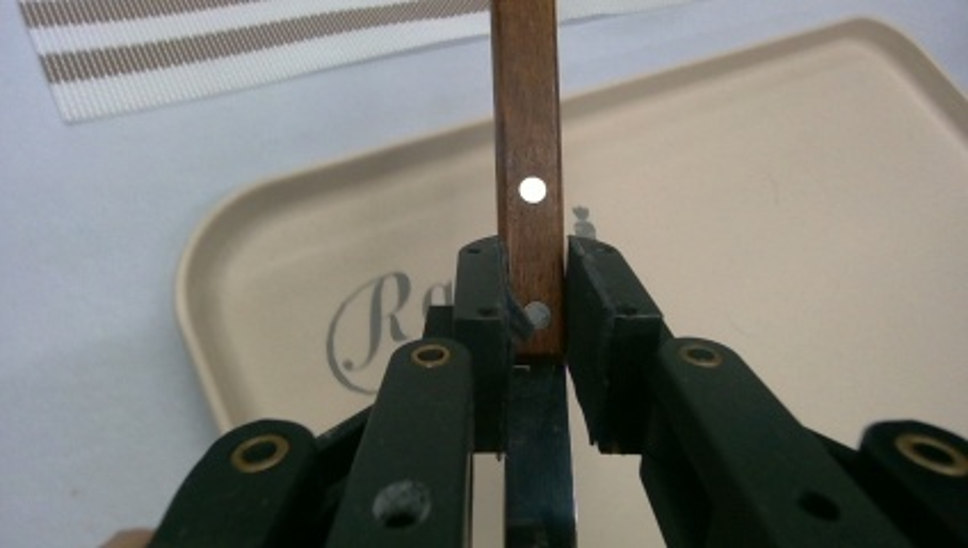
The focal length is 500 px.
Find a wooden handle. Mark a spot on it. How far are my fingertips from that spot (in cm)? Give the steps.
Where the fingertips would meet: pixel (528, 283), depth ≈ 11.2 cm
Wooden handle: pixel (526, 172), depth ≈ 10.0 cm
Ahead = object depth − fingertip depth = 10.0 − 11.2 = -1.2 cm
Right of the fingertips ≈ -0.1 cm
Down from the fingertips ≈ -2.3 cm
Straight-line distance = √(ahead² + right² + down²) = √((-1.2)² + (-0.1)² + (-2.3)²) = 2.6 cm
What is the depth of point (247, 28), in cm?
17.7
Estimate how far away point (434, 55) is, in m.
0.196
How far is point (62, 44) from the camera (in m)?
0.155
